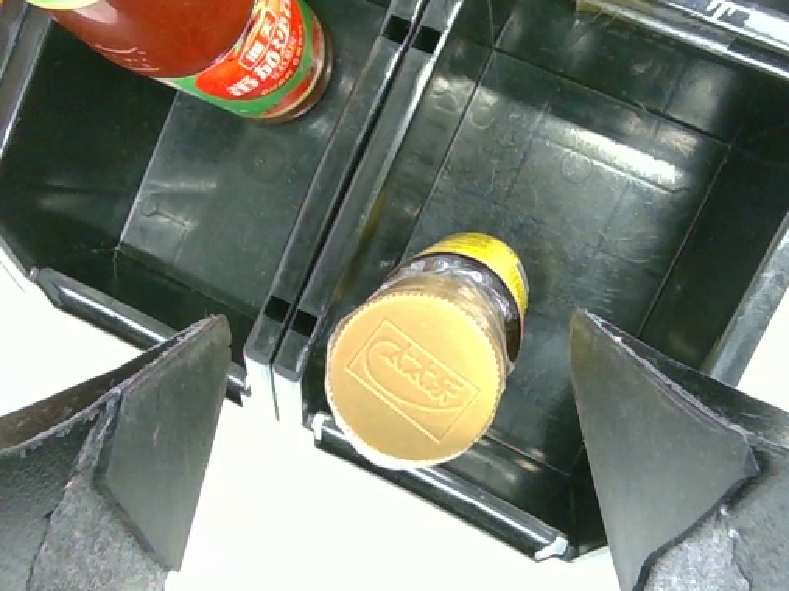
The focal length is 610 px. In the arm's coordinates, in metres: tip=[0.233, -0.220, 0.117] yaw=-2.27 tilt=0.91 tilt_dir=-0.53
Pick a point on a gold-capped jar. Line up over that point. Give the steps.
Gold-capped jar: at (416, 369)
Where the gripper would land: (397, 330)
Gap right in the picture ~ 0.015 m
Gap up in the picture ~ -0.001 m
Picture right, in the arm's axes = (cos(yaw), sin(yaw)) = (cos(-2.27), sin(-2.27)) = (-0.644, -0.765)
Picture up, in the arm's axes = (-sin(yaw), cos(yaw)) = (0.765, -0.644)
Move = gap right * picture right + gap up * picture up = 0.015 * (-0.644, -0.765) + (-0.001) * (0.765, -0.644) = (-0.010, -0.011) m
New position = tip + move = (0.233, -0.220) + (-0.010, -0.011) = (0.223, -0.231) m
Distance to move = sqrt((-0.010)**2 + (-0.011)**2) = 0.015 m
Already lined up (within 0.02 m)? 0.015 < 0.02, so yes
